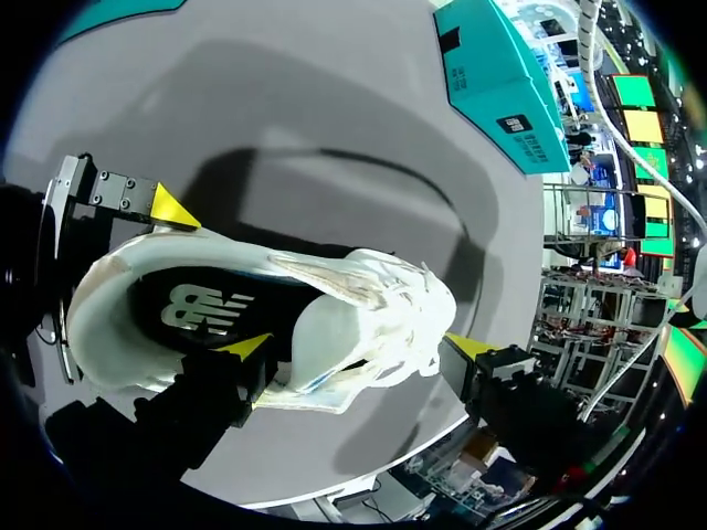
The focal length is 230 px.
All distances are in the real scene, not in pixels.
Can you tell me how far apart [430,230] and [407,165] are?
83 millimetres

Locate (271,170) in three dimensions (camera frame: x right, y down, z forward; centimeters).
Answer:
(-7.0, -6.7, 17.0)

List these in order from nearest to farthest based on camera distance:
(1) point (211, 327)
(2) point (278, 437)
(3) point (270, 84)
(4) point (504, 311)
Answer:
(1) point (211, 327) < (3) point (270, 84) < (2) point (278, 437) < (4) point (504, 311)

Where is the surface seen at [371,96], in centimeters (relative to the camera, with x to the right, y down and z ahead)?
(1.4, -17.2, 21.4)

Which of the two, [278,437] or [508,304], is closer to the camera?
[278,437]

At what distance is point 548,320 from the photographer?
1601mm

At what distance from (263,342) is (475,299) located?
352 millimetres

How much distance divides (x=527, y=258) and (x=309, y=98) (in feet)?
2.026

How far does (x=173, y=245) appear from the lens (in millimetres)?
72

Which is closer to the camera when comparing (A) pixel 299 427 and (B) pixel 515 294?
(A) pixel 299 427

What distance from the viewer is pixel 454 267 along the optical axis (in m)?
0.307

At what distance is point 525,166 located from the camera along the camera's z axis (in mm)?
427

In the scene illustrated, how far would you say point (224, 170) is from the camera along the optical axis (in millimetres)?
150

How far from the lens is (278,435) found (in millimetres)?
185

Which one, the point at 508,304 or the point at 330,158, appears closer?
the point at 330,158

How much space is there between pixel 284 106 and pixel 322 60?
0.253 ft

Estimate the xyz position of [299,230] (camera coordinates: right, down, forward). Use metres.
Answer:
(-0.048, -0.020, 0.188)

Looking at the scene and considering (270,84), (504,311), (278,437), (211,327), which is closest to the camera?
(211,327)

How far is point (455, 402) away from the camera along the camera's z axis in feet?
1.231

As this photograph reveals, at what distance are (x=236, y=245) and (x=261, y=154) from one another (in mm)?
114

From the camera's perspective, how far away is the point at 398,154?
23.8cm

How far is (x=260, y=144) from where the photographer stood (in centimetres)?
16.2

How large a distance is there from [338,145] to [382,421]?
13.51 inches
